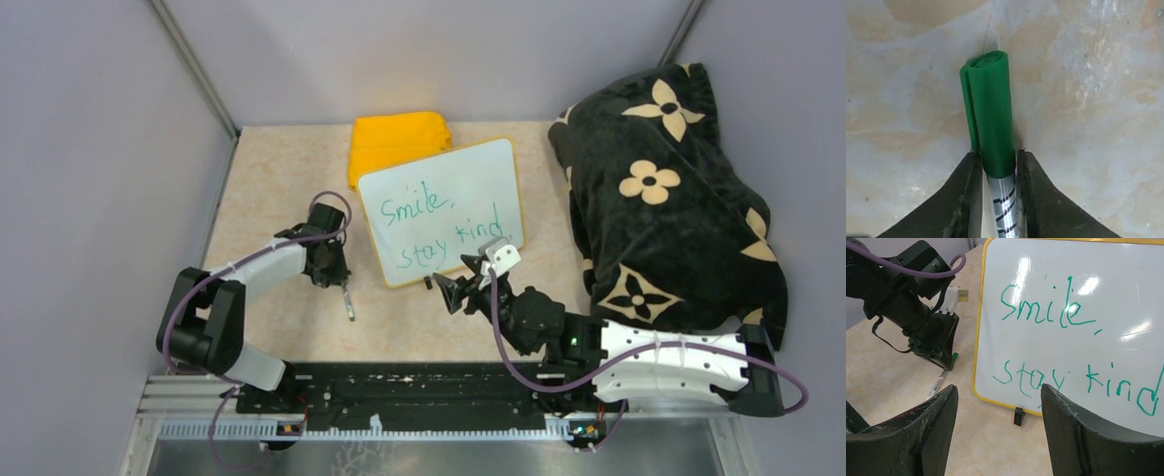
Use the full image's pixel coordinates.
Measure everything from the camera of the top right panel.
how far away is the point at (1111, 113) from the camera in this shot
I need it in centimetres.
I'd estimate 14.8 centimetres.
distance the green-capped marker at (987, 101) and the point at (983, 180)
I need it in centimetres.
Just about 3.3 centimetres.
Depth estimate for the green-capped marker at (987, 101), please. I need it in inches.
5.1 inches, roughly.
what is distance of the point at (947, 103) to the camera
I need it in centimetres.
It's 13.9 centimetres away.
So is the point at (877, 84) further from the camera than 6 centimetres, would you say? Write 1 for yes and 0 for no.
1
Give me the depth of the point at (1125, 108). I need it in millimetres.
148 millimetres or so.
